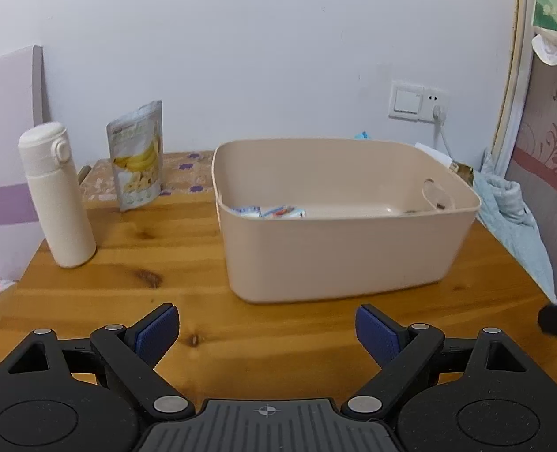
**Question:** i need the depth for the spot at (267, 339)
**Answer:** Maybe 31 cm.

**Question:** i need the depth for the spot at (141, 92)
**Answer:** Maybe 61 cm.

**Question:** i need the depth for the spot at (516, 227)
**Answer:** Maybe 60 cm.

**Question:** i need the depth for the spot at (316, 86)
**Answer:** Maybe 67 cm.

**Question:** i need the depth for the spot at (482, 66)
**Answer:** Maybe 69 cm.

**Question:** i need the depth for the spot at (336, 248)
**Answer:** Maybe 30 cm.

